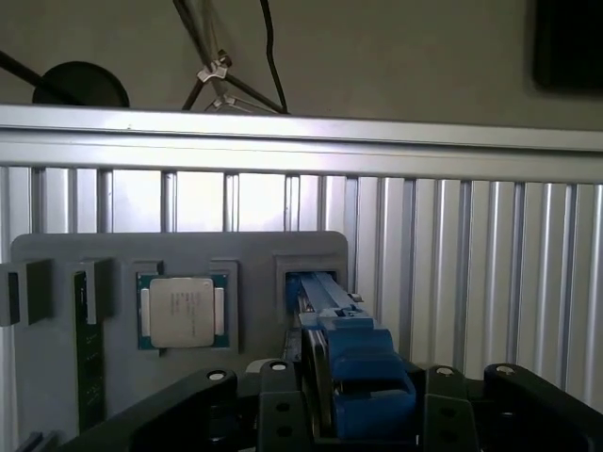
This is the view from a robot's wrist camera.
<question>To make the blue bracket bump the square white-topped chip at (x=181, y=301) by a sideways shove, should the shove go rightward or leftward, as the camera sees it?</question>
<answer>Leftward</answer>
<question>With left and right reversed by mistake, which of the blue bracket or the square white-topped chip at (x=181, y=301) would be picked as 'the one on the right'?</question>
<answer>The square white-topped chip</answer>
<question>If they were matching objects, which would take up more pixels in this wrist-camera shot, the square white-topped chip at (x=181, y=301) or the blue bracket?</question>
<answer>The blue bracket</answer>
